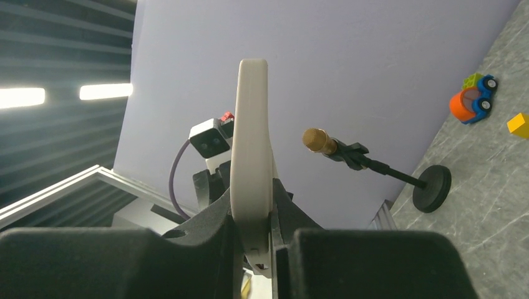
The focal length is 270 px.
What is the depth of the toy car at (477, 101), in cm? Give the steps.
True span ≈ 6.6 cm
Edges: (468, 87), (487, 115)
Apparent span = sqrt((487 - 468)^2 + (115 - 87)^2) = 34 px
Distance = focal length * true span / apparent span = 270 * 6.6 / 34 = 52.4 cm
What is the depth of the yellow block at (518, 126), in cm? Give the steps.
True span ≈ 3.2 cm
Edges: (518, 114), (518, 135)
Apparent span = 135 - 114 = 21 px
Distance = focal length * true span / apparent span = 270 * 3.2 / 21 = 41.1 cm
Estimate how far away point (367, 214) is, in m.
0.817
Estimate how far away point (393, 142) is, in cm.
73.7
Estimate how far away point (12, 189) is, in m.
2.200
